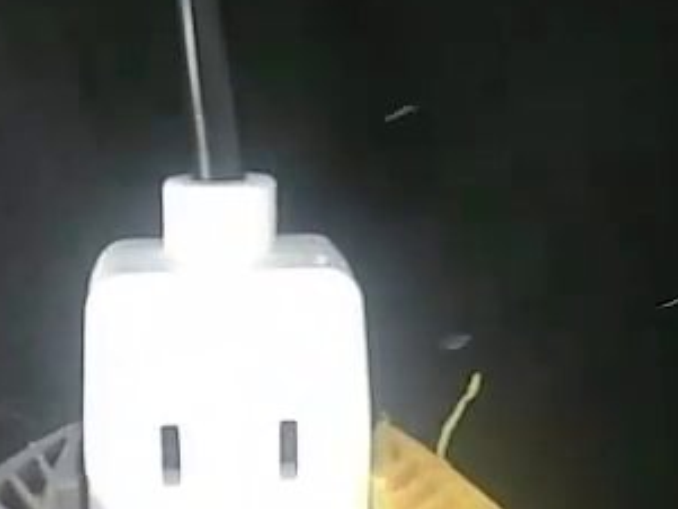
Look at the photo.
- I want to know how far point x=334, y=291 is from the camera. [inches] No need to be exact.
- Roughly 5 inches from the viewpoint.
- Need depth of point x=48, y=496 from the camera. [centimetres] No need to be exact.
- I'd say 11 centimetres.
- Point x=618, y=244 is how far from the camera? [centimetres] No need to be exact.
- Looks like 16 centimetres.
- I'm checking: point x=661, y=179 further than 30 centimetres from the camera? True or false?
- False.
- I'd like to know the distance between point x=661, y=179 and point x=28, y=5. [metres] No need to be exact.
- Approximately 0.09 metres.
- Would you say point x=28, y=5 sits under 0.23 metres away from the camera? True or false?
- True.
